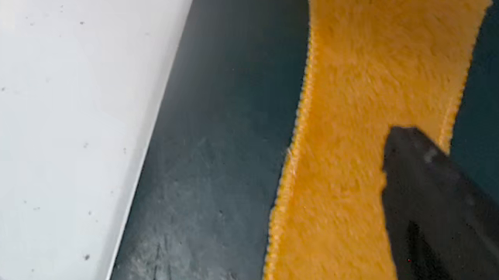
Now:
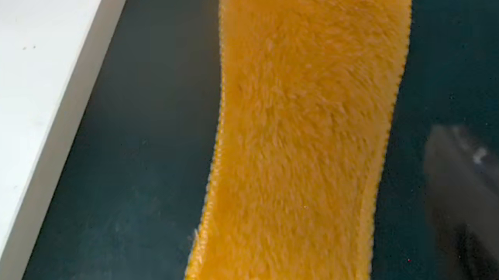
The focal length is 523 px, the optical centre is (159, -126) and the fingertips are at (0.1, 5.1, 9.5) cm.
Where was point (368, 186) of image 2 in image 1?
[446, 118]
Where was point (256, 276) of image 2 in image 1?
[348, 189]
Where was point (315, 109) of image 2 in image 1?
[403, 50]
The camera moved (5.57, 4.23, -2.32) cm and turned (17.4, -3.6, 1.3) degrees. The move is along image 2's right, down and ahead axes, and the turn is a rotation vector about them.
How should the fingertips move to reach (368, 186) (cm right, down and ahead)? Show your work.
In image 1: (446, 118)
Lens distortion: small
With the camera's turn undone = (446, 118) rotated by (-17.4, 3.6, -1.3) degrees = (574, 360)
Disparity in x = 574 - 368 = 206 px
Pixels from centre = 574 - 159 = 415 px
Depth = (focal length × move right - pixels from centre × move ahead) / disparity = (523 × 5.57 - 415 × (-2.32)) / 206 = (2913.11 - (-962.8)) / 206 = 3875.91 / 206 = 18.8 cm
Right of the camera ≈ 7.5 cm
Down from the camera ≈ 10.5 cm
Offset = (right, down, depth) - fingertips = (7.5, 10.5, 18.8) - (0.1, 5.1, 9.5) = (7.4, 5.4, 9.3) cm
If I closed now, would that point be between the fingertips? no
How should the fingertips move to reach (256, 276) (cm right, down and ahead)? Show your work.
In image 1: (348, 189)
Lens distortion: small
With the camera's turn undone = (348, 189) rotated by (-17.4, 3.6, -1.3) degrees = (461, 474)
Disparity in x = 461 - 256 = 205 px
Pixels from centre = 461 - 159 = 302 px
Depth = (focal length × move right - pixels from centre × move ahead) / disparity = (523 × 5.57 - 302 × (-2.32)) / 205 = (2913.11 - (-700.64)) / 205 = 3613.75 / 205 = 17.6 cm
Right of the camera ≈ 3.3 cm
Down from the camera ≈ 12.7 cm
Offset = (right, down, depth) - fingertips = (3.3, 12.7, 17.6) - (0.1, 5.1, 9.5) = (3.2, 7.6, 8.1) cm
If I closed now, would that point be between the fingertips? no
